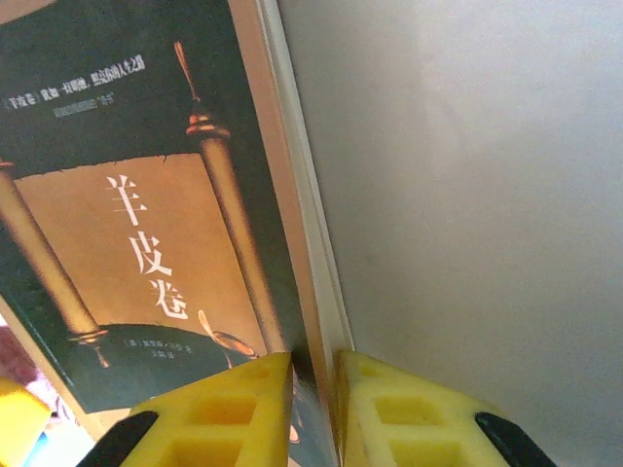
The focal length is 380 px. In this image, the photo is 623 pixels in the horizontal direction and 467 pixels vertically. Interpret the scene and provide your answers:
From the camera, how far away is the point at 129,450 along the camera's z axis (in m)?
0.05

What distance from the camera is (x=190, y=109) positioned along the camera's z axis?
8.6 cm

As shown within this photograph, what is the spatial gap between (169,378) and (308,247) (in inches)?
3.37

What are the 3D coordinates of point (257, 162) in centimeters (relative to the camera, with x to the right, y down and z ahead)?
(-1.1, -1.5, 8.3)

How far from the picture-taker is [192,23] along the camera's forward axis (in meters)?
0.07

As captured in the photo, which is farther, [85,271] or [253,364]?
[85,271]

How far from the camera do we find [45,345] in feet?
0.51

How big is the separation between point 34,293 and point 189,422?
0.382ft

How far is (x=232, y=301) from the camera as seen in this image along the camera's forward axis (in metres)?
0.11

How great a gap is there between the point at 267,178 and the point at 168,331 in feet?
0.24

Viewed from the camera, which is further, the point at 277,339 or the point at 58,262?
the point at 58,262

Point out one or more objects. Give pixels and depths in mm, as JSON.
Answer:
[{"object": "book", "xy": [128, 195], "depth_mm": 108}]

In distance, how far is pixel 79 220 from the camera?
118 mm

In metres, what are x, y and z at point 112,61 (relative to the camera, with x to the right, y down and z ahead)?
(-0.047, -0.041, 0.090)

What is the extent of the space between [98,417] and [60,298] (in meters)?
0.06

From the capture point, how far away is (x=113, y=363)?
14.7cm

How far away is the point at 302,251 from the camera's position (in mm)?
85

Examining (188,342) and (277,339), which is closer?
(277,339)
